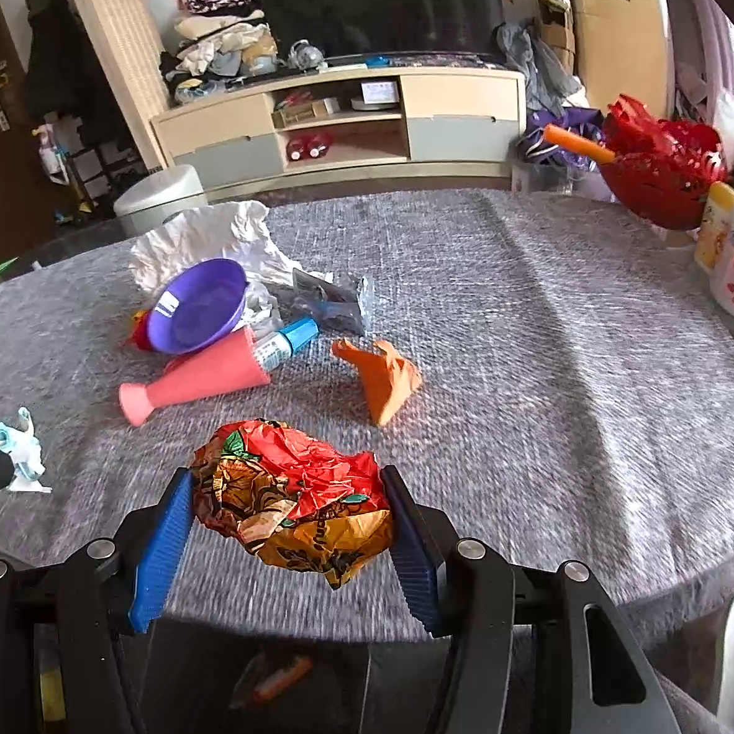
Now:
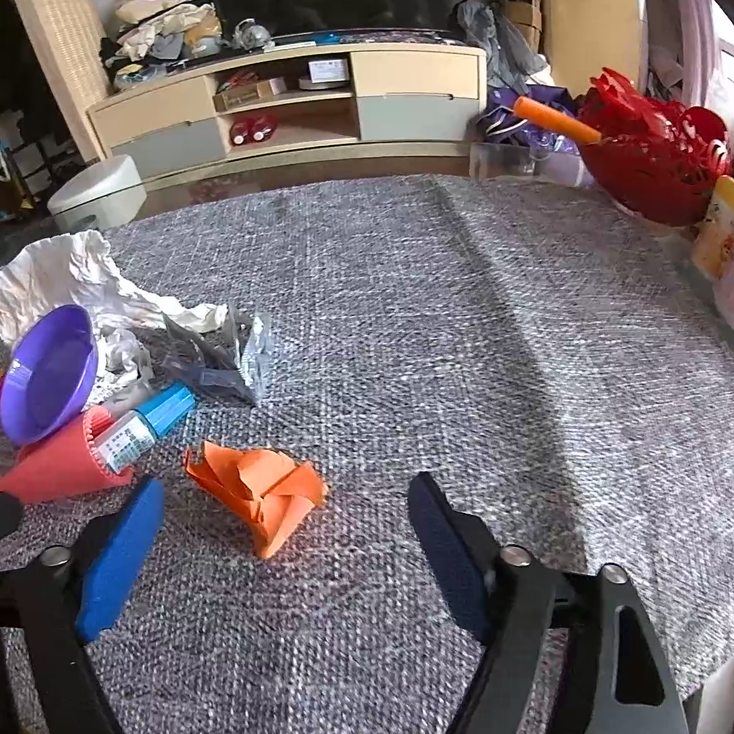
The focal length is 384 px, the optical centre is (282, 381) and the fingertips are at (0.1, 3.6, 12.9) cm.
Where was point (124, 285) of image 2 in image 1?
[269, 244]
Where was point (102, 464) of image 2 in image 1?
[258, 363]
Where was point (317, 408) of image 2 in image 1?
[407, 337]
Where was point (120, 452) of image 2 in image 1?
[267, 358]
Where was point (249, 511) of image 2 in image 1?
[388, 378]
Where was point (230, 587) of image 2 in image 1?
[353, 447]
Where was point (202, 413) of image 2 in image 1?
[323, 341]
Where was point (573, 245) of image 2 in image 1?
[588, 242]
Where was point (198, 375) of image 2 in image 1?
[324, 310]
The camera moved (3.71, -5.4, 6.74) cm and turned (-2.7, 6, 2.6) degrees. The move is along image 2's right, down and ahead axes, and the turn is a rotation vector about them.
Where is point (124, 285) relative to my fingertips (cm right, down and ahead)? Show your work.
In image 1: (269, 244)
Lens distortion: too large to triangulate
Estimated depth: about 16.5 cm
Right of the camera: about -7.4 cm
Down from the camera: about -4.5 cm
Offset = (right, down, depth) - fingertips = (-7.4, -4.5, 16.5) - (0.1, 3.6, 12.9) = (-7.5, -8.1, 3.6) cm
If I closed now, would that point be between the fingertips? no
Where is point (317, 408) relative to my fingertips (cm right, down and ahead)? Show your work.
In image 1: (407, 337)
Lens distortion: small
Without the rotation = (407, 337) rotated by (2.7, -6, -2.6) degrees = (362, 315)
Shift in y = 315 - 408 = -93 px
Pixels from centre = 315 - 381 = -66 px
Depth = (focal length * move down - pixels from centre * move ahead) / shift = (384 * (-5.4) - (-66) * 6.74) / (-93) = (-2073.6 - (-444.84)) / (-93) = -1628.76 / (-93) = 17.5 cm
Right of the camera = (x - centre x) * depth / focal length = (317 - 282) * 17.5 / 384 = 1.6 cm
Down from the camera = (y - centre y) * depth / focal length = (408 - 381) * 17.5 / 384 = 1.2 cm
Offset = (right, down, depth) - fingertips = (1.6, 1.2, 17.5) - (0.1, 3.6, 12.9) = (1.5, -2.4, 4.6) cm
If I closed now, would that point be between the fingertips? no
